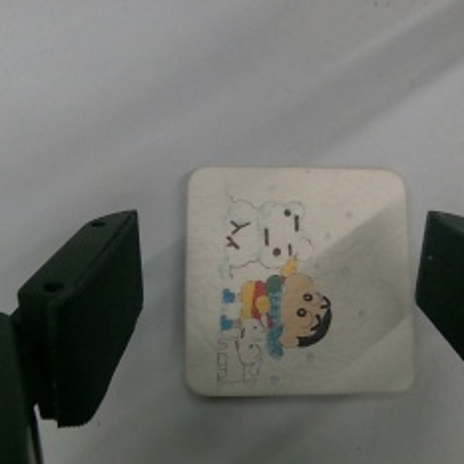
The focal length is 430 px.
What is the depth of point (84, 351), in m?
0.070
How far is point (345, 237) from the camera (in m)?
0.114
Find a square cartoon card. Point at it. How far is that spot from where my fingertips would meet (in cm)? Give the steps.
Where the fingertips would meet: pixel (292, 261), depth ≈ 11.2 cm
Square cartoon card: pixel (301, 319), depth ≈ 11.0 cm
Ahead = object depth - fingertip depth = 11.0 - 11.2 = -0.2 cm
Right of the fingertips ≈ 0.2 cm
Down from the fingertips ≈ 1.5 cm
Distance = sqrt(ahead^2 + right^2 + down^2) = sqrt((-0.2)^2 + 0.2^2 + 1.5^2) = 1.5 cm
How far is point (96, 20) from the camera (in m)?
0.122
